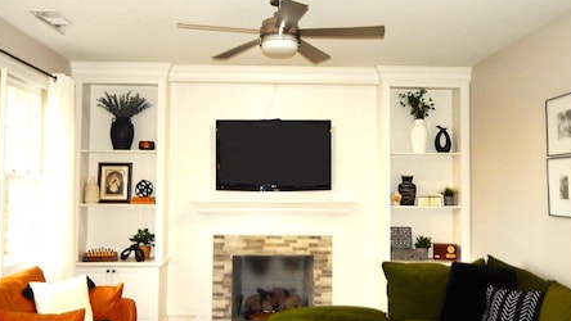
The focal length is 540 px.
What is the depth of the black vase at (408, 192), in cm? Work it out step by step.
Endpoints: (407, 175), (407, 206)
Real size ≈ 30.9 cm
Apparent size = 206 − 175 = 31 px
Distance = focal length × real size ÷ apparent size = 540 × 30.9 ÷ 31 = 538.3 cm
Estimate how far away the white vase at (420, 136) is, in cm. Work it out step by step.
Endpoints: (418, 118), (418, 154)
Real size ≈ 35.5 cm
Apparent size = 154 − 118 = 36 px
Distance = focal length × real size ÷ apparent size = 540 × 35.5 ÷ 36 = 532.5 cm
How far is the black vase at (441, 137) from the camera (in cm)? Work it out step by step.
Endpoints: (443, 126), (441, 153)
Real size ≈ 27.5 cm
Apparent size = √((443 − 441)² + (153 − 126)²) = 27 px
Distance = focal length × real size ÷ apparent size = 540 × 27.5 ÷ 27 = 550.0 cm
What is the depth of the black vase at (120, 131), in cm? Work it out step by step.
Endpoints: (121, 116), (121, 150)
Real size ≈ 33.6 cm
Apparent size = 150 − 116 = 34 px
Distance = focal length × real size ÷ apparent size = 540 × 33.6 ÷ 34 = 533.6 cm
